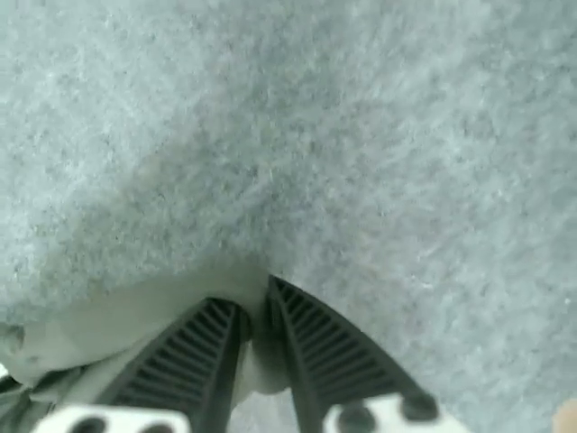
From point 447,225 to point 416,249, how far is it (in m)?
0.022

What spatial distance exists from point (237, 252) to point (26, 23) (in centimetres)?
18.8

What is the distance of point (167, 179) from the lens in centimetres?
24.5

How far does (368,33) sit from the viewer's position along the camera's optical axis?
0.228 meters

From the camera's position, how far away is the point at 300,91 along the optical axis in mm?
234

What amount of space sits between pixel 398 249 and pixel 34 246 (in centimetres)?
22.4

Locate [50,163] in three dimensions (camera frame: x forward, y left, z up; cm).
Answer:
(25.1, 14.5, 3.3)

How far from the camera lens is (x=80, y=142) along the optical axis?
0.815 ft

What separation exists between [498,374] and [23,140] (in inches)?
12.40

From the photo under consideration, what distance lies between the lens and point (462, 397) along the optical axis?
0.237 meters

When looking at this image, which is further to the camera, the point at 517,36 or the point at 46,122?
the point at 46,122

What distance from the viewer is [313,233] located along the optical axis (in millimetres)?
240

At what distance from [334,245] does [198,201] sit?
86 millimetres

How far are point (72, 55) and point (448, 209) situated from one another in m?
0.239

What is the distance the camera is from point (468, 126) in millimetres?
228

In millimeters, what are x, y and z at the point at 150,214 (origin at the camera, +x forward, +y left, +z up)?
(248, 83, 2)

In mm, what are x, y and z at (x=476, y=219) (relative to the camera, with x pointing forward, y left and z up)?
(231, -108, -1)

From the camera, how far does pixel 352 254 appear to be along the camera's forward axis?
239mm

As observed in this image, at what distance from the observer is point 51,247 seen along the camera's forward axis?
0.837 ft
